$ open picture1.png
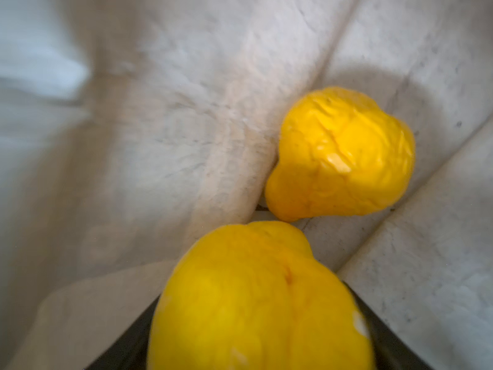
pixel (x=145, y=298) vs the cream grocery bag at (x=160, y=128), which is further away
Pixel (x=145, y=298).
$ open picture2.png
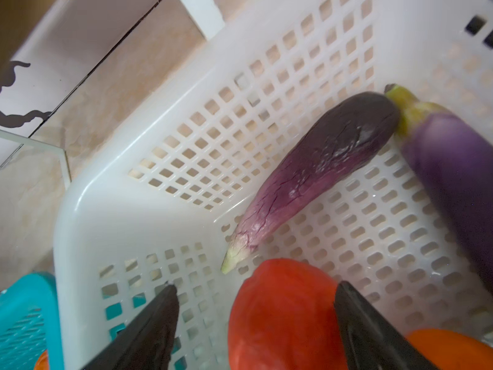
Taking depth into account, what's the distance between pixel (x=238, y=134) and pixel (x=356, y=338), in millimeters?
115 millimetres.
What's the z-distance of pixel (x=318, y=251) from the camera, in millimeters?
160 millimetres.
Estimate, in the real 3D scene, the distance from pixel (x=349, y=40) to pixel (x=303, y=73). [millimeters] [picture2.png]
29 millimetres.
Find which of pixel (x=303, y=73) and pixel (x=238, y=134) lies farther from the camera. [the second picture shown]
Pixel (x=238, y=134).
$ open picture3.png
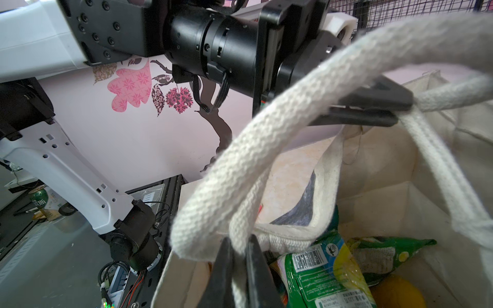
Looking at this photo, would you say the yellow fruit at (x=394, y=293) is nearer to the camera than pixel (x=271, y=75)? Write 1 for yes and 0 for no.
0
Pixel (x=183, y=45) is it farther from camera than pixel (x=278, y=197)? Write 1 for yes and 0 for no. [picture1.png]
0
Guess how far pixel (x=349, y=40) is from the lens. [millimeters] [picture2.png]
112 millimetres.
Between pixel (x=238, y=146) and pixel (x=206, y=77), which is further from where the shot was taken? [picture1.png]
Pixel (x=238, y=146).
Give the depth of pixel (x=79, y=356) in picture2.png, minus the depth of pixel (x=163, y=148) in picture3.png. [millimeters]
-531 millimetres.
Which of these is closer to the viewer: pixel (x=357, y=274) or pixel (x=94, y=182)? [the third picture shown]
Pixel (x=357, y=274).
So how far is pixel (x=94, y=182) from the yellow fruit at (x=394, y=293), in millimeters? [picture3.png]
484 millimetres.
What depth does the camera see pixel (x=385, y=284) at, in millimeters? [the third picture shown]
258 millimetres.
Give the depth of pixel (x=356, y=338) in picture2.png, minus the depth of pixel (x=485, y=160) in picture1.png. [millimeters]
-23 millimetres.
